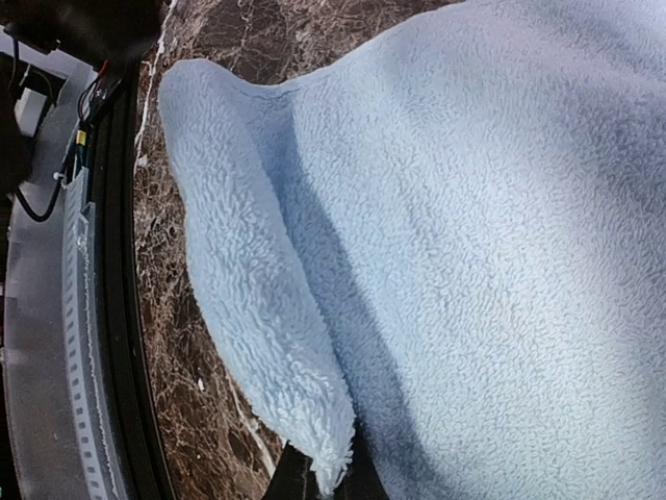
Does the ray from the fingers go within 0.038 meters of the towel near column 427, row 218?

No.

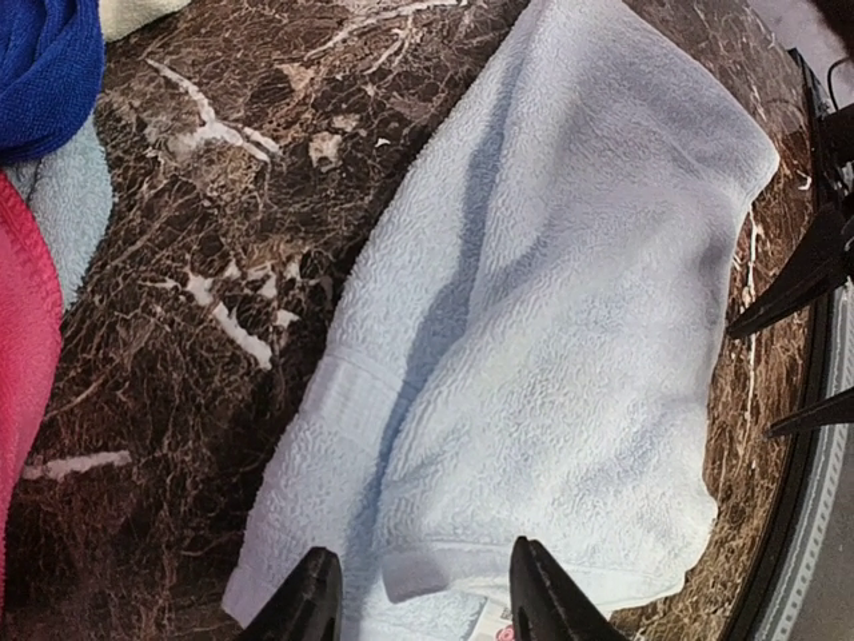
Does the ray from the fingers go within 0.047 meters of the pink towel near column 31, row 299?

No.

